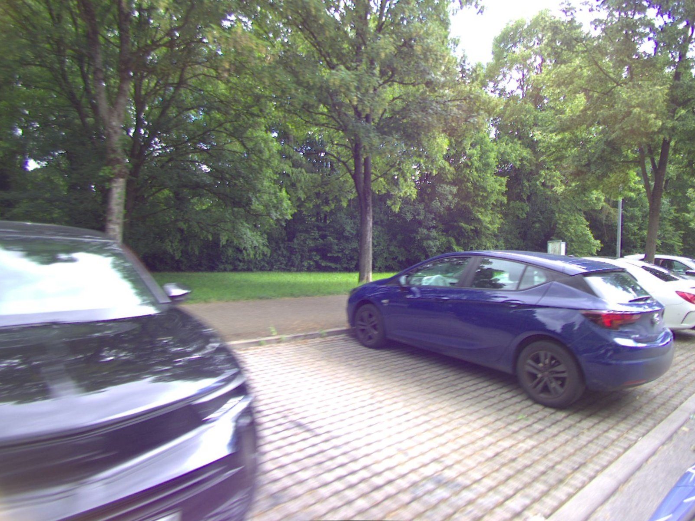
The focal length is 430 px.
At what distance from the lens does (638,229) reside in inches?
1434

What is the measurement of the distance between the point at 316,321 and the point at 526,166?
97.4ft

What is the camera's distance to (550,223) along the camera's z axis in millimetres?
39418

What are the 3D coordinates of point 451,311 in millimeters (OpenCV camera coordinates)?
(1232, 589, 5088)

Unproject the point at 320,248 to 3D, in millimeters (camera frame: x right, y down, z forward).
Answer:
(-1889, -837, 31347)

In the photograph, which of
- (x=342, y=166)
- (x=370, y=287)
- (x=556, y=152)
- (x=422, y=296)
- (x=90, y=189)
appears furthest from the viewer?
(x=342, y=166)

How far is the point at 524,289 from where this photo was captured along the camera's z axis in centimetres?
450

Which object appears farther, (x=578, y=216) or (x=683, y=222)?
(x=683, y=222)

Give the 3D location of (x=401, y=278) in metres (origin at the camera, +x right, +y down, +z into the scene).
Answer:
(0.69, 0.23, 5.50)

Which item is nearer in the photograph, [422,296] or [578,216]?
[422,296]

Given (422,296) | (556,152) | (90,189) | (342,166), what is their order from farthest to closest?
(342,166)
(90,189)
(556,152)
(422,296)

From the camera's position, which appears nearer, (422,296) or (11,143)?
(422,296)

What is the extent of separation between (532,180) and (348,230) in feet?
48.6

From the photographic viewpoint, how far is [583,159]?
1027 cm

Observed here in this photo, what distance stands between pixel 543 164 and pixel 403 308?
3768 cm

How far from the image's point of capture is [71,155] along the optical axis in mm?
16956

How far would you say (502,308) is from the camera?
4.58 m

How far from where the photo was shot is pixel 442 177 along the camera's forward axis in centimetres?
2975

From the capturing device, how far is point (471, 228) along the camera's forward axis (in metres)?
31.2

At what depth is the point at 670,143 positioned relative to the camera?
10718 millimetres

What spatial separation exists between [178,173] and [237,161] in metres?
2.46

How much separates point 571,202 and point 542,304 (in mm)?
33008

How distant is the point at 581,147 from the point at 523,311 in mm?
7924
